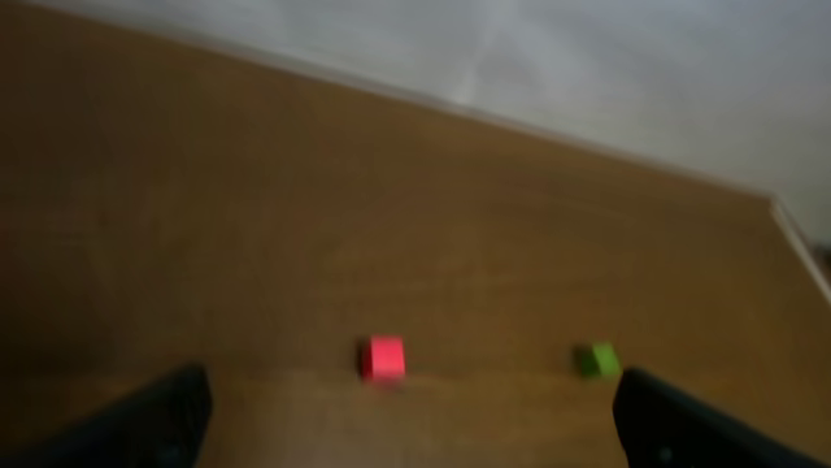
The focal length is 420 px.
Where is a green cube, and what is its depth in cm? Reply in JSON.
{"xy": [595, 356], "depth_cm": 41.0}
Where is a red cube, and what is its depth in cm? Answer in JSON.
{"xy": [382, 362], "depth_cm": 32.4}
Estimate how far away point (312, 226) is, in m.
0.403
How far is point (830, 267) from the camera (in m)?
0.795
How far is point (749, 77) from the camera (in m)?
0.627
